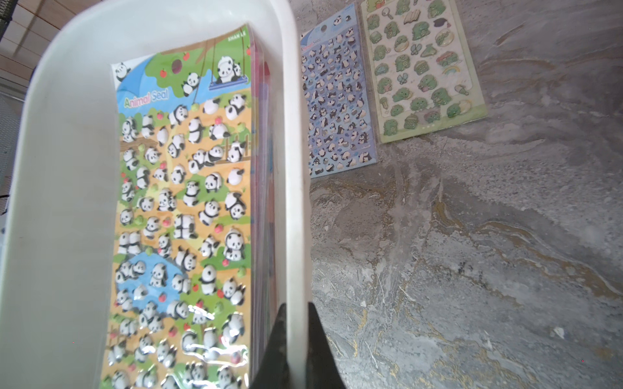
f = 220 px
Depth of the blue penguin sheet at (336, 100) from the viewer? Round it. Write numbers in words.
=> Thirty centimetres.
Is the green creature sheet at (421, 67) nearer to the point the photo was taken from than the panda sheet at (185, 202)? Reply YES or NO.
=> NO.
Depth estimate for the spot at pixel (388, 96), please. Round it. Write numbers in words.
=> Twenty-six centimetres.
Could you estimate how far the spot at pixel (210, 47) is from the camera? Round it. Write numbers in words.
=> Twelve centimetres.
